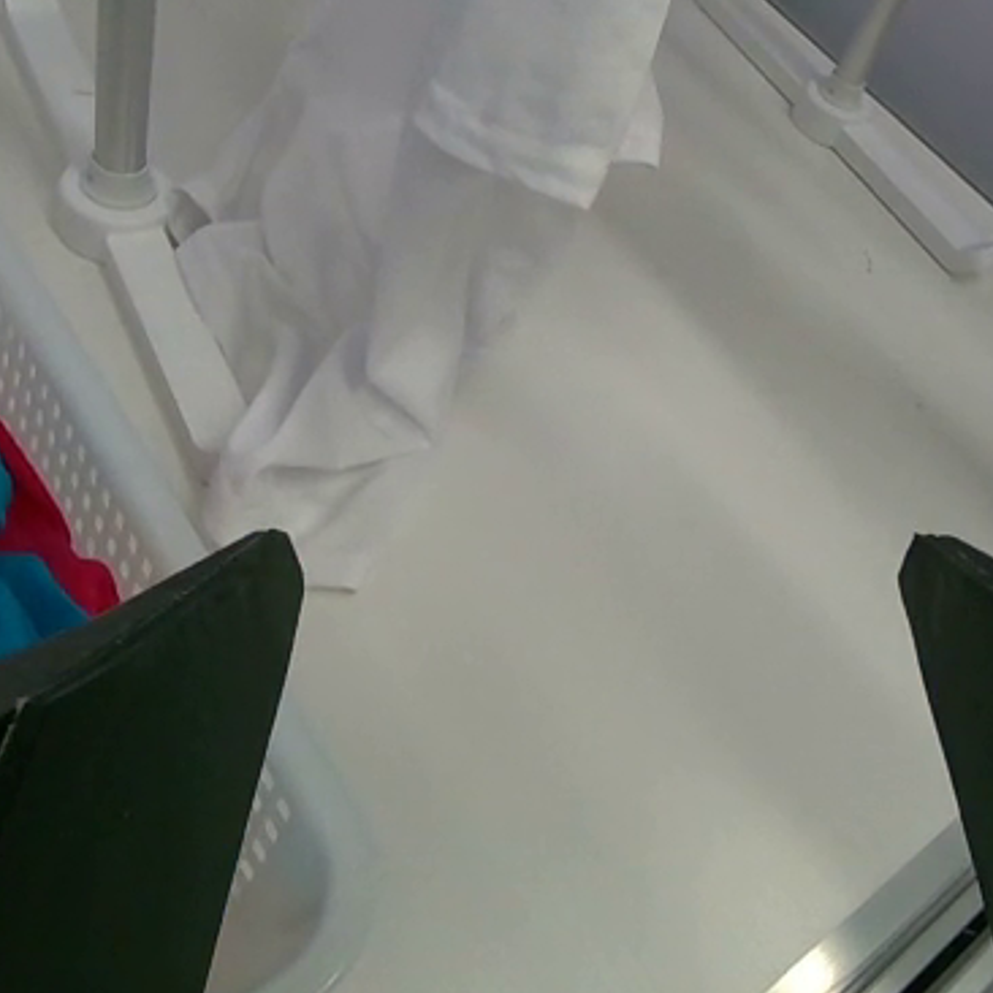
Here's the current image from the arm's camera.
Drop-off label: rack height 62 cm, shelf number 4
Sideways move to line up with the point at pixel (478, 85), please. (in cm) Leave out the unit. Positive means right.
-4.2
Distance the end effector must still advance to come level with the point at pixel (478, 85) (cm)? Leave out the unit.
20.6
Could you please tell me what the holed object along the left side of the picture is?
It is a white plastic basket with cloth items inside.
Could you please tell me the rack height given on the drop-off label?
The rack height given is 62 cm.
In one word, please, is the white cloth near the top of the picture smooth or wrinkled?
Wrinkled
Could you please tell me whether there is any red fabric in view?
Yes, at the left edge.
